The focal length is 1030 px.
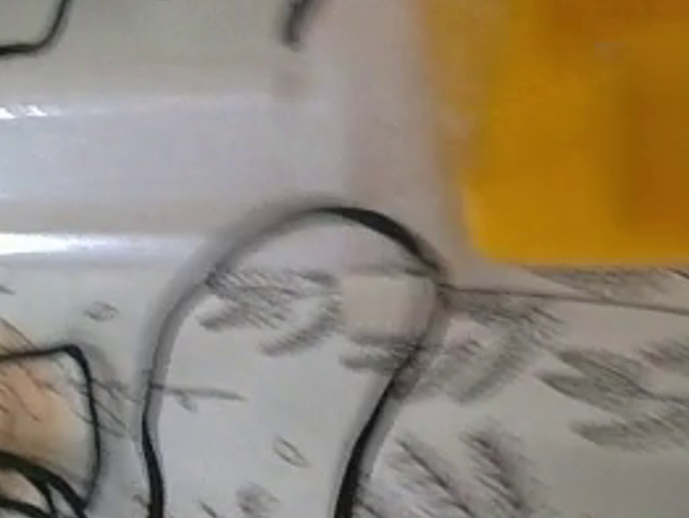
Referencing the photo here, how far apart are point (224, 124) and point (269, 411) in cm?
5.6

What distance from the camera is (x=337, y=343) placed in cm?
14.4

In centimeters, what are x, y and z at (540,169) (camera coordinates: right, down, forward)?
(1.8, -0.8, 9.3)

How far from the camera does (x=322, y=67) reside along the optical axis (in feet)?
0.30

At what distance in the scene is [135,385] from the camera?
0.15 m

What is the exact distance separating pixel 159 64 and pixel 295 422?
0.184ft

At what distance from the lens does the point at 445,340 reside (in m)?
0.14

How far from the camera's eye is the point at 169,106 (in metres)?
0.10

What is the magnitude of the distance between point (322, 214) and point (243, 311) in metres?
0.04

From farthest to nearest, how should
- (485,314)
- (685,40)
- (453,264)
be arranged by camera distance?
(485,314), (453,264), (685,40)

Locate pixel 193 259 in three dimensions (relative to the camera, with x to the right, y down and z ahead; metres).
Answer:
(-0.017, 0.000, 0.117)

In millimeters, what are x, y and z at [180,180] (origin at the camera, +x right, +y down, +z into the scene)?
(-18, -8, 109)

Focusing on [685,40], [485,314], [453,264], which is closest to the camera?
[685,40]

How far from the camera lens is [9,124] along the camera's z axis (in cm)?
10.9

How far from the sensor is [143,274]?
0.15 m

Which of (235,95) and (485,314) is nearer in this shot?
(235,95)

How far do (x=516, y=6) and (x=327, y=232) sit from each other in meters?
0.04

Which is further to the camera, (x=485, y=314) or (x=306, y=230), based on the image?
(x=485, y=314)

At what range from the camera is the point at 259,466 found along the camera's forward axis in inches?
5.76

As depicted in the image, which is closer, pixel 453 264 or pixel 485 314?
pixel 453 264

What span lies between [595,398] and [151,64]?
3.10 inches

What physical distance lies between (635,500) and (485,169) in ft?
0.19

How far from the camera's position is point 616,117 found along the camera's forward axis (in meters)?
0.09
